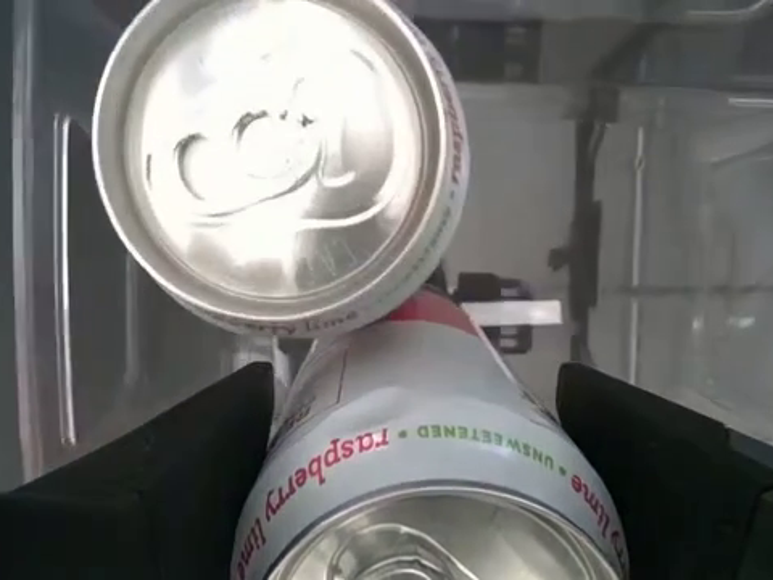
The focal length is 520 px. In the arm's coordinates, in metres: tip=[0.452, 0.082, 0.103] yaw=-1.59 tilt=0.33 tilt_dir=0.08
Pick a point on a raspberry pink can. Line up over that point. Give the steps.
Raspberry pink can: at (416, 468)
Spot straight below the gripper: (428, 385)
Offset right in the image: about -0.004 m
Offset up in the image: about -0.002 m
Image right, in the arm's axes = (cos(yaw), sin(yaw)) = (cos(-1.59), sin(-1.59)) = (-0.019, -1.000)
Image up, in the arm's axes = (-sin(yaw), cos(yaw)) = (1.000, -0.019)
Move = offset right * image right + offset up * image up = -0.004 * (-0.019, -1.000) + (-0.002) * (1.000, -0.019) = (-0.002, 0.004) m
New position = tip + move = (0.452, 0.082) + (-0.002, 0.004) = (0.450, 0.086) m
Distance to move = sqrt((-0.002)^2 + 0.004^2) = 0.004 m
Lined up before moving (within 0.02 m)? 0.004 < 0.02, so yes
